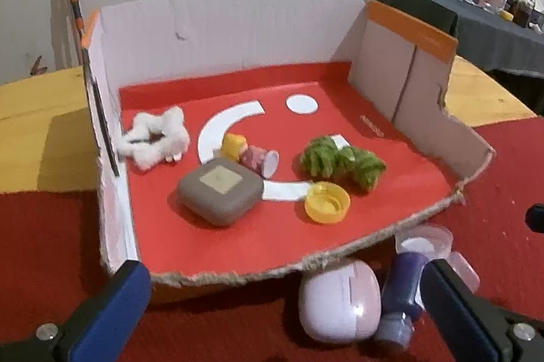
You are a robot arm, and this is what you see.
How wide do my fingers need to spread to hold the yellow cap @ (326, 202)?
About 30 millimeters

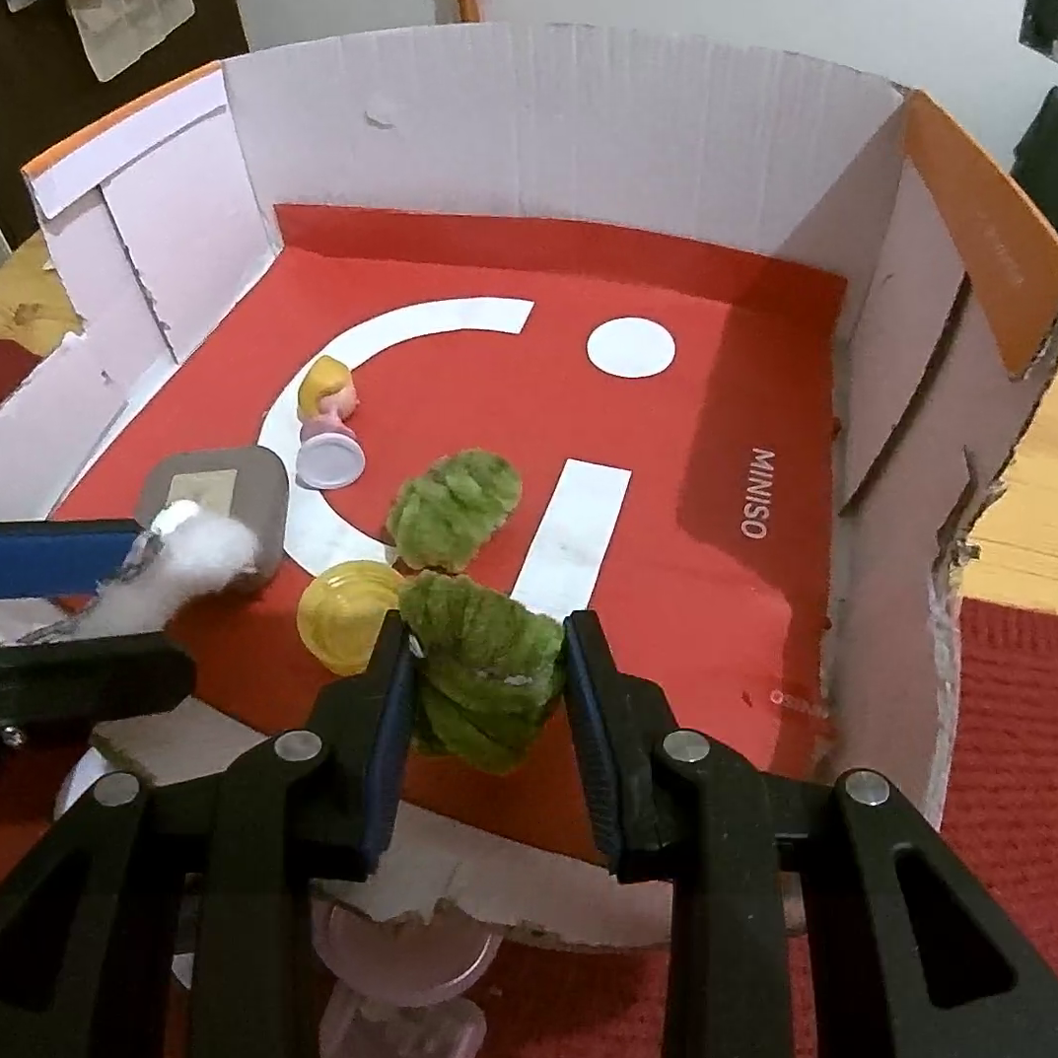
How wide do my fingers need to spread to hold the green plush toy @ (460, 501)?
About 24 millimeters

